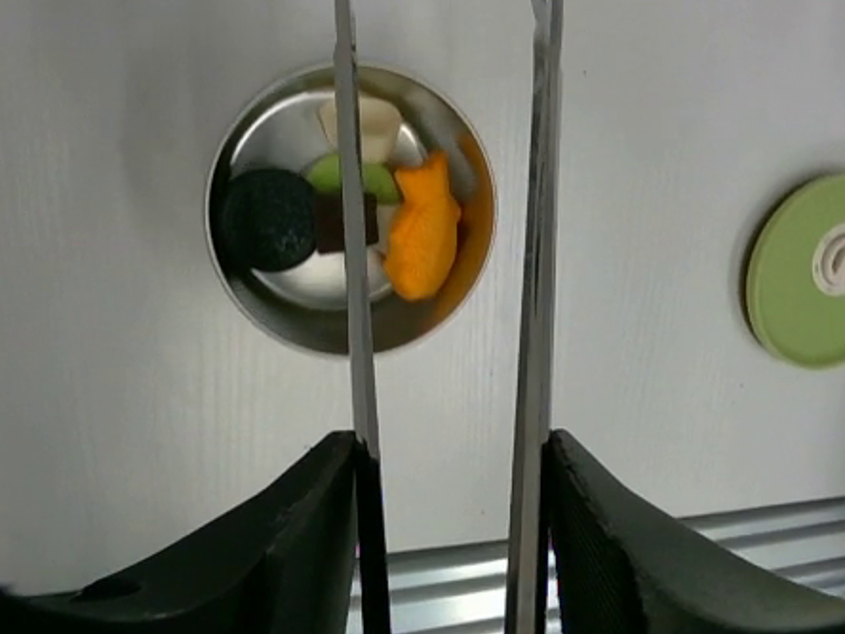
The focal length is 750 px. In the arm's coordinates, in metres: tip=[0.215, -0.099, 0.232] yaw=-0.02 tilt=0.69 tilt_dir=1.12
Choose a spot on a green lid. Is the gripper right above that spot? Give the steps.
Green lid: pixel (828, 271)
Going straight down, the gripper lands at: (304, 286)
Gap right in the image ≈ 0.303 m
Gap up in the image ≈ -0.008 m, ignoring height (the point only appears above the landing spot because of the viewpoint)
Image right, in the arm's axes = (cos(yaw), sin(yaw)) = (cos(-0.02), sin(-0.02)) = (1.000, -0.020)
Image up, in the arm's axes = (-sin(yaw), cos(yaw)) = (0.020, 1.000)
Move = gap right · image right + gap up · image up = 0.303 · (1.000, -0.020) + (-0.008) · (0.020, 1.000) = (0.303, -0.014) m
Goal = tip + move = (0.215, -0.099) + (0.303, -0.014) = (0.518, -0.113) m
Length of the move = √(0.303² + (-0.014)²) = 0.303 m
Lined up (within 0.02 m)? 0.303 ≥ 0.02, so no
